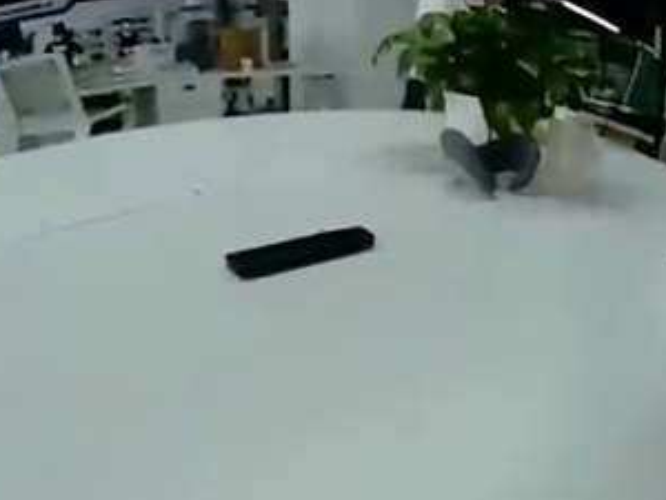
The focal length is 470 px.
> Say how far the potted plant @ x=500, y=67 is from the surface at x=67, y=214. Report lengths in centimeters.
around 66.8 cm
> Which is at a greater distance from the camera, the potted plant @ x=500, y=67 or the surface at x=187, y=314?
the potted plant @ x=500, y=67
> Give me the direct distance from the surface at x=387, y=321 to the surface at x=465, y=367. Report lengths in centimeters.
around 7.4 cm
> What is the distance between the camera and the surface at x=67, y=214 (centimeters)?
around 53.7 cm
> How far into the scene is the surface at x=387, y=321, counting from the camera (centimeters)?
around 36.0 cm
